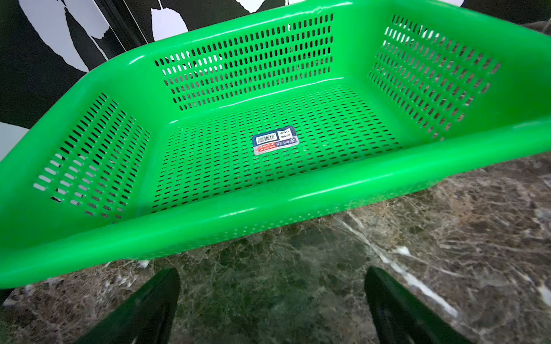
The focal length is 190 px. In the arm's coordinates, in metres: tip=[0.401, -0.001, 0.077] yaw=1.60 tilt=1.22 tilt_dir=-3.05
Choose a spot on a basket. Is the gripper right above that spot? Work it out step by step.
Basket: at (404, 90)
Spot straight below the gripper: (284, 302)
Offset right in the picture ≈ 0.148 m
Offset up in the picture ≈ 0.179 m
Picture right, in the arm's axes = (cos(yaw), sin(yaw)) = (cos(1.60), sin(1.60)) = (-0.029, 1.000)
Picture up, in the arm's axes = (-sin(yaw), cos(yaw)) = (-1.000, -0.029)
Move = offset right × picture right + offset up × picture up = 0.148 × (-0.029, 1.000) + 0.179 × (-1.000, -0.029) = (-0.183, 0.143) m
New position = tip + move = (0.401, -0.001) + (-0.183, 0.143) = (0.218, 0.142) m
Length of the move = √((-0.183)² + 0.143²) = 0.232 m
Lined up (within 0.02 m)? 0.232 ≥ 0.02, so no
